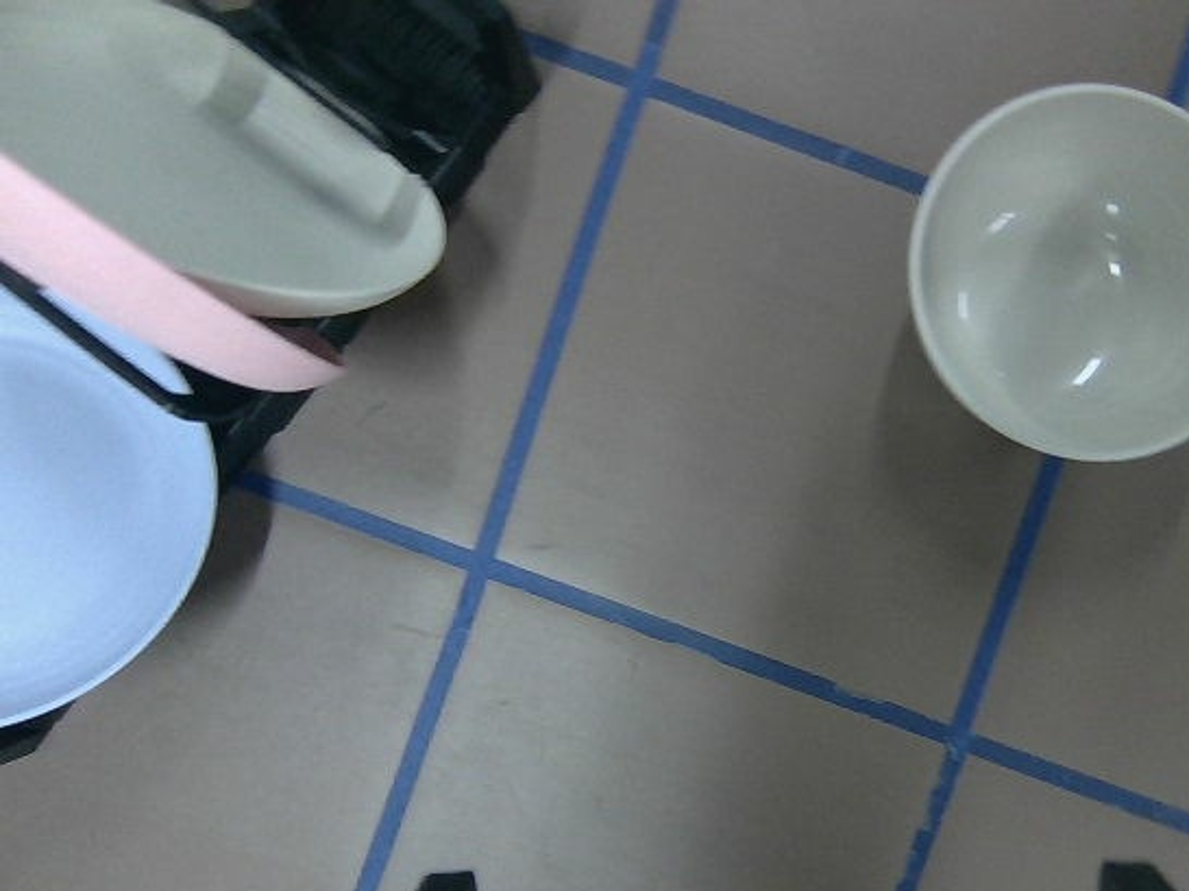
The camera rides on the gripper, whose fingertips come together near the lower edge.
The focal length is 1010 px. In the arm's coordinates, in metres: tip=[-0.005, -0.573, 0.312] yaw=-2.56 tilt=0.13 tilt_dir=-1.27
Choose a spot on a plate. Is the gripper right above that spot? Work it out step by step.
Plate: at (109, 478)
Spot straight below the gripper: (711, 655)
Error right in the picture ≈ -0.269 m
Error up in the picture ≈ 0.090 m
Picture right, in the arm's axes = (cos(yaw), sin(yaw)) = (cos(-2.56), sin(-2.56)) = (-0.836, -0.549)
Picture up, in the arm's axes = (-sin(yaw), cos(yaw)) = (0.549, -0.836)
Move = error right · picture right + error up · picture up = -0.269 · (-0.836, -0.549) + 0.090 · (0.549, -0.836) = (0.274, 0.072) m
Target = tip + move = (-0.005, -0.573) + (0.274, 0.072) = (0.269, -0.501) m
Length of the move = √(0.274² + 0.072²) = 0.283 m
Lined up (within 0.02 m)? 0.283 ≥ 0.02, so no
